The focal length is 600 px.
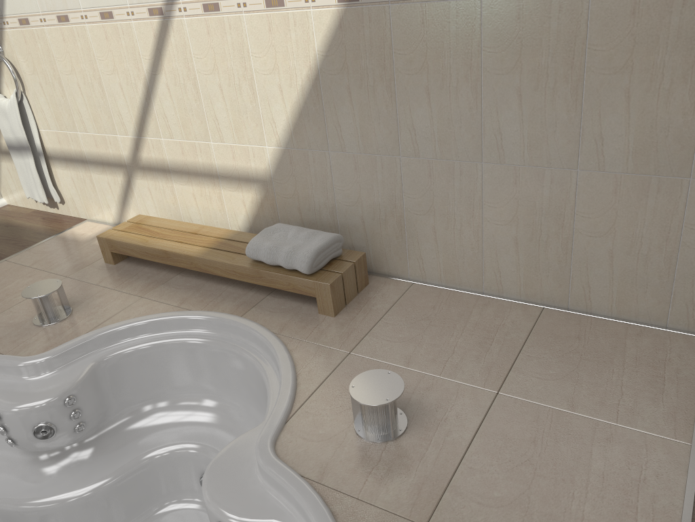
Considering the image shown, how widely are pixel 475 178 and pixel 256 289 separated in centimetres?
98

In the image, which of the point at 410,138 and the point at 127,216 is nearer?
the point at 410,138

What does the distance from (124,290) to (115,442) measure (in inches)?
24.7

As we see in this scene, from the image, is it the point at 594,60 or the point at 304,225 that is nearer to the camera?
the point at 594,60

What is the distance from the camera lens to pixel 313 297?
2330 millimetres

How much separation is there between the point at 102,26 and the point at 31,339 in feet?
4.49

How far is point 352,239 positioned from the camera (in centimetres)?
243

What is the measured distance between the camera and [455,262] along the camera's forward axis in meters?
2.22

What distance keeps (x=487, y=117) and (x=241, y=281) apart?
3.92 ft

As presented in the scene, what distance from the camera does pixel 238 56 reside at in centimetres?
231

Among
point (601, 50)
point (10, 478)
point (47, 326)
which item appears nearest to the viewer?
point (601, 50)

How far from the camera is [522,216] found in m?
2.00

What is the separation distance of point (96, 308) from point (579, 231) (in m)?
1.86

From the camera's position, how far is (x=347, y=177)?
2304 mm

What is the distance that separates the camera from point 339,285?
85.7 inches

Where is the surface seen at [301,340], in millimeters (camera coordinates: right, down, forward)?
(-160, 275, 2078)

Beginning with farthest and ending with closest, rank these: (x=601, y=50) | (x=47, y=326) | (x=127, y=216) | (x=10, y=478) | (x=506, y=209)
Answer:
(x=127, y=216), (x=47, y=326), (x=10, y=478), (x=506, y=209), (x=601, y=50)

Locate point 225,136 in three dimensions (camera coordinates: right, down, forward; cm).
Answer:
(-51, -52, 254)

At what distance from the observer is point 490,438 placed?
5.19 feet

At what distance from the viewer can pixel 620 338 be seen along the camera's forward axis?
1895 millimetres

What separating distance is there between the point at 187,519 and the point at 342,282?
1060mm

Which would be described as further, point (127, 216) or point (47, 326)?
point (127, 216)

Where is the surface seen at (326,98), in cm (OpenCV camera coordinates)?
(-8, -59, 219)
